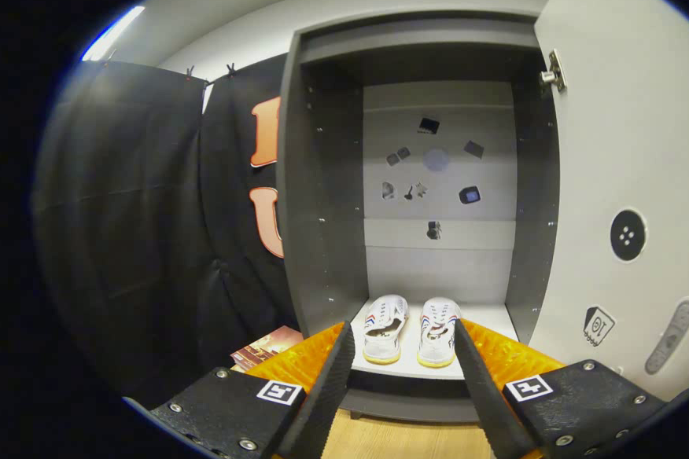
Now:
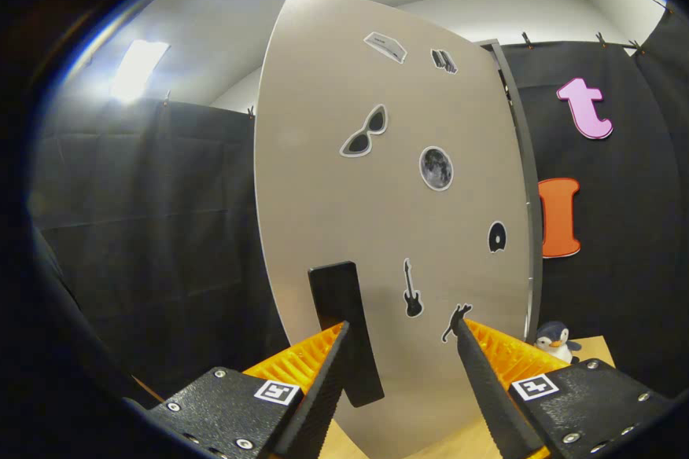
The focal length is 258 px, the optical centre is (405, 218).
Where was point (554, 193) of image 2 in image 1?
hidden
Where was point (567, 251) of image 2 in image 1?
hidden
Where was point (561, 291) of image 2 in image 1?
hidden
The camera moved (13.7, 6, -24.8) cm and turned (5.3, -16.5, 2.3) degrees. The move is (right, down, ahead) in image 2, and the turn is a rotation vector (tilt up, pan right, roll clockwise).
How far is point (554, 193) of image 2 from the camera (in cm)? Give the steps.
Same point in image 1: hidden, so can't triangulate
Estimated depth ≈ 80.2 cm
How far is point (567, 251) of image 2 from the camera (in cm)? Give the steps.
Same point in image 1: hidden, so can't triangulate
Estimated depth ≈ 77.9 cm
